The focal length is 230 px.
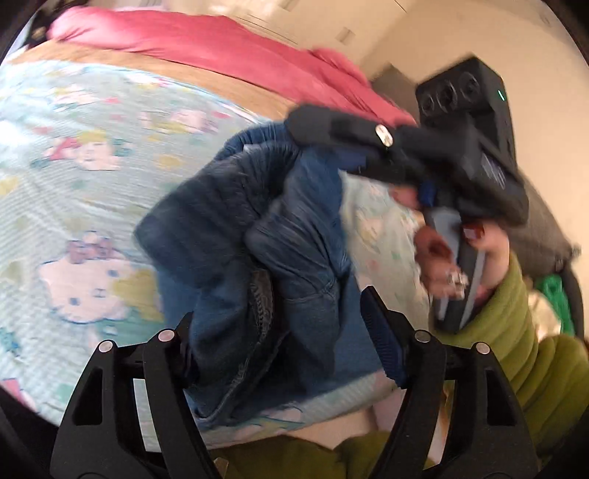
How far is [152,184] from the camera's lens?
20.2cm

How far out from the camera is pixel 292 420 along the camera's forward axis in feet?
0.483

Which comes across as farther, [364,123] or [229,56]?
[229,56]

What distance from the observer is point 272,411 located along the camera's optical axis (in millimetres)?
138

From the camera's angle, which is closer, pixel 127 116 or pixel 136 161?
pixel 136 161

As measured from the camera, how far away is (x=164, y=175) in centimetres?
21.7

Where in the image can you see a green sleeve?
(515, 332)

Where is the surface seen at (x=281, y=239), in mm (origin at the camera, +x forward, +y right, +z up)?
(102, -6, -2)

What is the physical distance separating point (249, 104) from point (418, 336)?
1.814 feet

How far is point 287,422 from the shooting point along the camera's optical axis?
0.144 metres

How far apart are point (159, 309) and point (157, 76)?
489mm

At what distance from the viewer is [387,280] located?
0.324 meters

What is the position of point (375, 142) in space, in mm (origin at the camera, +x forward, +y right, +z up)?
(82, 33, 37)

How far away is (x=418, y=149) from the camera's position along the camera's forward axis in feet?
0.261

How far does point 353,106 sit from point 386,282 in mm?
967

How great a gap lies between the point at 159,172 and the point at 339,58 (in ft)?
3.609

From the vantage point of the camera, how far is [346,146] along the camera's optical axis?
86mm

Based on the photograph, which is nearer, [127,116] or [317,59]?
[127,116]
